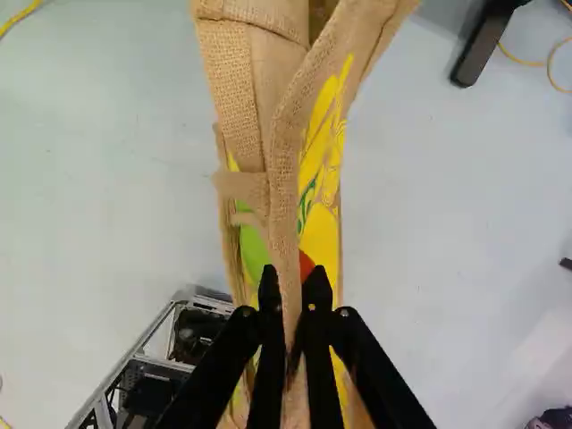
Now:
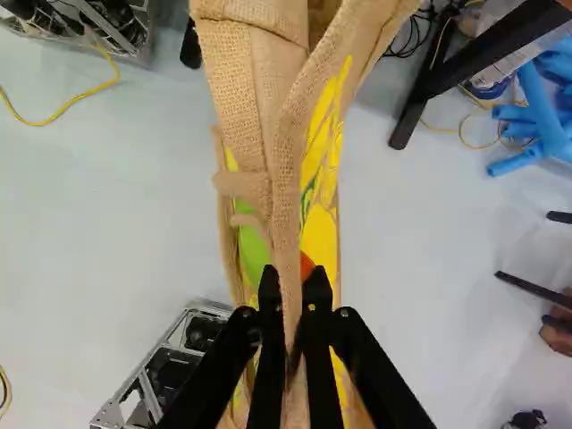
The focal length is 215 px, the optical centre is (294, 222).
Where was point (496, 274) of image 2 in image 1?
[561, 263]
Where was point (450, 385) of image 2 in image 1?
[481, 383]
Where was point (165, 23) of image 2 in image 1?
out of view
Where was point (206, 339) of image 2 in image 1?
[199, 337]
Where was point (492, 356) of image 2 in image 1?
[535, 353]
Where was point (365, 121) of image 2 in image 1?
[418, 43]
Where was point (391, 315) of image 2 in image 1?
[426, 309]
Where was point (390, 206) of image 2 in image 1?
[441, 172]
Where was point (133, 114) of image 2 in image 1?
[84, 38]
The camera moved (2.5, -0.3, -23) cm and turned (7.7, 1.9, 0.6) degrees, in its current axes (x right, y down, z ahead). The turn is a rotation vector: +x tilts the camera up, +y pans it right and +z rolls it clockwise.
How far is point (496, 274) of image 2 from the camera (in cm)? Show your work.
In image 1: (561, 263)
Lens distortion: too large to triangulate
Depth ≈ 103.6 cm
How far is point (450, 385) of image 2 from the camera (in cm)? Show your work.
In image 1: (481, 383)
Lens distortion: too large to triangulate
Depth ≈ 113.4 cm
